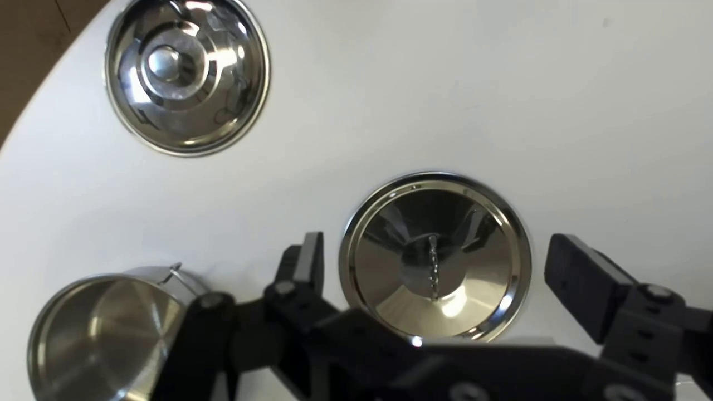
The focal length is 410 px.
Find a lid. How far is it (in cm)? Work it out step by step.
Location: (434, 252)
Edges: (340, 250), (530, 259)
Span in pixels = sqrt((530 - 340)^2 + (259 - 250)^2) = 190 px
Real span ≈ 10.1 cm
Distance = focal length * real span / span in pixels = 410 * 10.1 / 190 = 21.8 cm
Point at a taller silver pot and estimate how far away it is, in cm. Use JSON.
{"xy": [107, 323], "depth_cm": 24.1}
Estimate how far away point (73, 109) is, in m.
0.23
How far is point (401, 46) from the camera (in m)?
0.21
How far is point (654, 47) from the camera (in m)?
0.20
